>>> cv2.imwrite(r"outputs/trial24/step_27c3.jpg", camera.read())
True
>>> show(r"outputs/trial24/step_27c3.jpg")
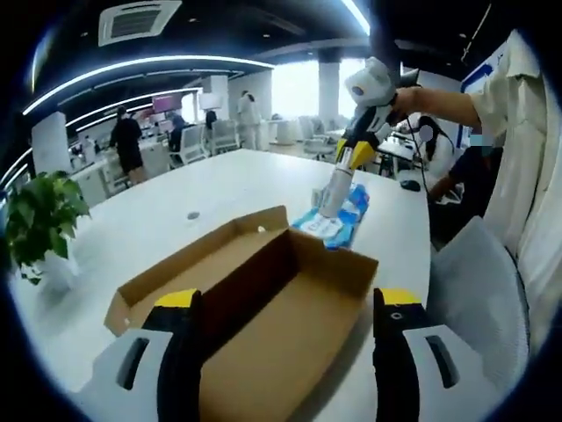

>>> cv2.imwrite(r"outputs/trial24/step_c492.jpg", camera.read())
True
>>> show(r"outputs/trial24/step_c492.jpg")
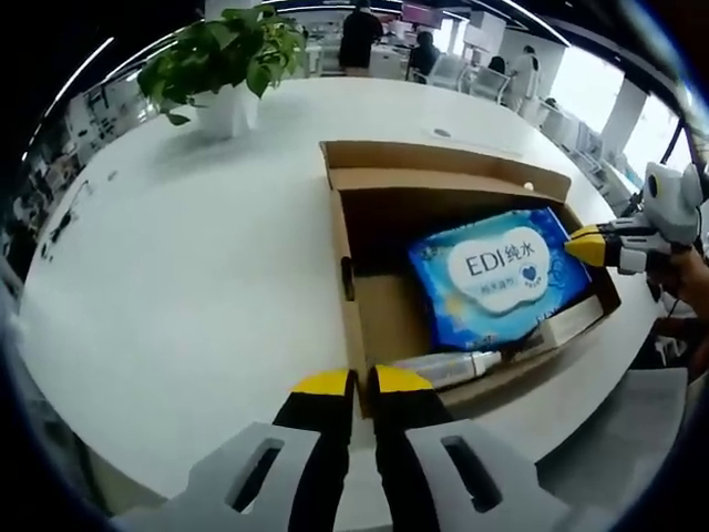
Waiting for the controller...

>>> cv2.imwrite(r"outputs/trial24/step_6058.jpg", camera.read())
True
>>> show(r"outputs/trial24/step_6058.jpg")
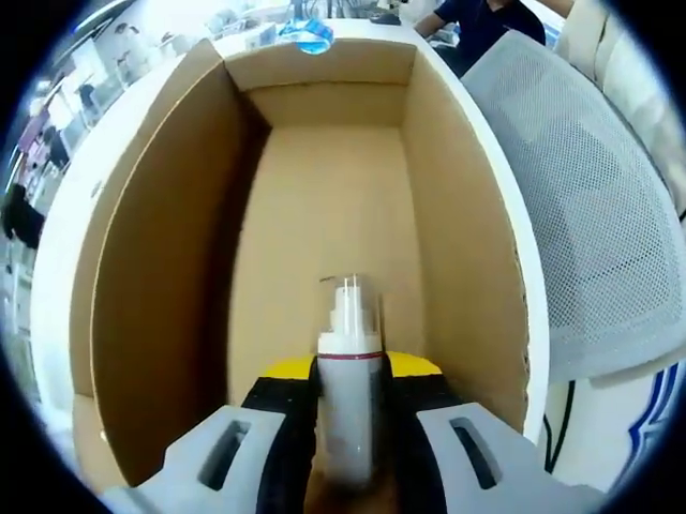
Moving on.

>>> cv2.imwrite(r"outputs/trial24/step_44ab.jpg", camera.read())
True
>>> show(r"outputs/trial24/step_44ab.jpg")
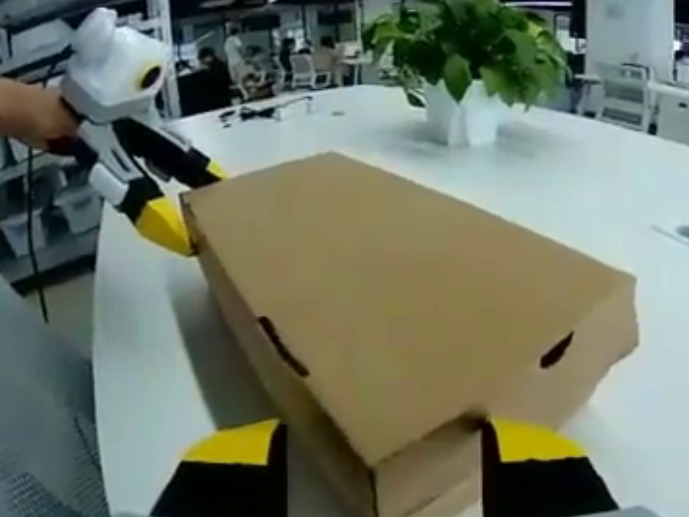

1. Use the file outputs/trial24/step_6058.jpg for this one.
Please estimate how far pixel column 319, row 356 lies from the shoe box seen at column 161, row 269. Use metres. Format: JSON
{"estimate_m": 0.096}
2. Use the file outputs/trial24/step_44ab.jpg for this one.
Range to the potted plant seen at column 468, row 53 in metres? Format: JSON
{"estimate_m": 0.581}
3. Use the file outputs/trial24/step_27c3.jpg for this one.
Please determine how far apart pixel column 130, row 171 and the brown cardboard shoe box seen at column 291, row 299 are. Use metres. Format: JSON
{"estimate_m": 2.756}
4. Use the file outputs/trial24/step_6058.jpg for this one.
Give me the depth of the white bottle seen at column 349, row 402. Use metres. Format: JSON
{"estimate_m": 0.088}
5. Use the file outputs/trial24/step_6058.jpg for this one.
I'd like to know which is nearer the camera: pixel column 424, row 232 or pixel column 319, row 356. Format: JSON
{"estimate": "pixel column 319, row 356"}
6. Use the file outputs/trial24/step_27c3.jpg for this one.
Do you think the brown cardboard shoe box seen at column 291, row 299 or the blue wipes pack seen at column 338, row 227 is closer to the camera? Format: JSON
{"estimate": "brown cardboard shoe box"}
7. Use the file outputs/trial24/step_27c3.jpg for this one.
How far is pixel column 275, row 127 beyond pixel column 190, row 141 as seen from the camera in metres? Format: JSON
{"estimate_m": 2.388}
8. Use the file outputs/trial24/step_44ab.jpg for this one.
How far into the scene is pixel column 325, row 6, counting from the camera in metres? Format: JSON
{"estimate_m": 5.748}
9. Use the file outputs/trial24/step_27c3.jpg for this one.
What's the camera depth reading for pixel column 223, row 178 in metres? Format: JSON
{"estimate_m": 0.736}
